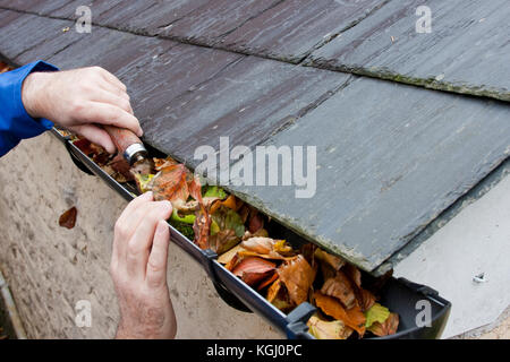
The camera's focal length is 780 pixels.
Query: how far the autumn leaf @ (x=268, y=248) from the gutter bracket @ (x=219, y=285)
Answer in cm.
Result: 8.1 centimetres.
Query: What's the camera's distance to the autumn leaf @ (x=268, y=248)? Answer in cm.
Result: 93.1 centimetres.
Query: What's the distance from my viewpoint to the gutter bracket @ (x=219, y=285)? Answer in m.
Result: 0.957 metres.
